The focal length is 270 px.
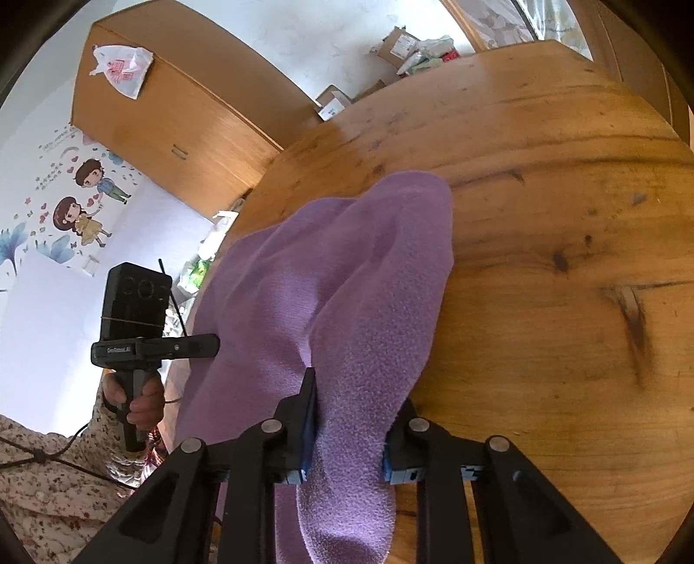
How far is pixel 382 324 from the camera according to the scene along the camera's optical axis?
0.087 metres

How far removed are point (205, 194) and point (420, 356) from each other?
164.9 cm

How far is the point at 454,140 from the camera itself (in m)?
0.199

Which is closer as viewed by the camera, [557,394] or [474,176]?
[557,394]

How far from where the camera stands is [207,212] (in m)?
1.496

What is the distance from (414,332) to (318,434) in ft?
0.155

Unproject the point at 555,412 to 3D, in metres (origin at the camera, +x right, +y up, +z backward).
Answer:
(0.088, -0.046, -0.080)

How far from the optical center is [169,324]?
1072 millimetres

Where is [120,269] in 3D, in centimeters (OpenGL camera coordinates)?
(-22.5, 3.5, -19.6)

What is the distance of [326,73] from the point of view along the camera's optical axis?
1064mm

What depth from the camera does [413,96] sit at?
0.307 metres

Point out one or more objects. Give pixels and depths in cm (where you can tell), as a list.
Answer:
- table [564, 243]: 10.4 cm
- floral sleeve [52, 477]
- wooden cabinet [174, 109]: 77.5 cm

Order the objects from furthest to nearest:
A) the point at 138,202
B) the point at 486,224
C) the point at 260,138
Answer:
1. the point at 138,202
2. the point at 260,138
3. the point at 486,224

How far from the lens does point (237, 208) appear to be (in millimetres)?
1082

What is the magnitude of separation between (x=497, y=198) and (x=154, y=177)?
180.0 cm

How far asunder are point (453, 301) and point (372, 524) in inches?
4.57

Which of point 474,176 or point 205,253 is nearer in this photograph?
point 474,176

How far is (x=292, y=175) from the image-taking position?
442mm
